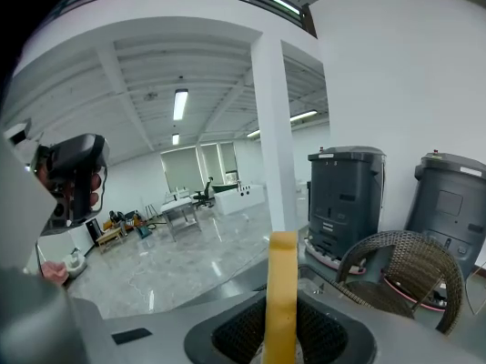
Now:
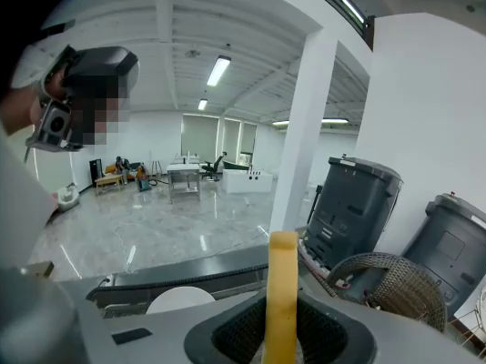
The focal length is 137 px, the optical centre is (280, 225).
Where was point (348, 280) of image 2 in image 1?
[362, 265]
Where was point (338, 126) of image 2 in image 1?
[309, 119]
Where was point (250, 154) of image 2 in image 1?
[235, 171]
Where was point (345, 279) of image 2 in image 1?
[359, 265]
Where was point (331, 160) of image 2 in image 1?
[310, 157]
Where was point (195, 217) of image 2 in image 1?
[201, 248]
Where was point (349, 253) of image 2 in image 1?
[355, 239]
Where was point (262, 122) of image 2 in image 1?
[237, 138]
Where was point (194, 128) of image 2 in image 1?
[175, 163]
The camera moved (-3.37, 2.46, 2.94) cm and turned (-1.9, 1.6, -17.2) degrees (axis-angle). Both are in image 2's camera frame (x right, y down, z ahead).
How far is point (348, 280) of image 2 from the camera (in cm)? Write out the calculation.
Match in image 1: (362, 265)
Lens distortion: too large to triangulate
Depth by eye ≈ 109.0 cm
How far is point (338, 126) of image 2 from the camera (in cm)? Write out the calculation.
Match in image 1: (309, 119)
Lens distortion: too large to triangulate
Depth by eye ≈ 365.9 cm
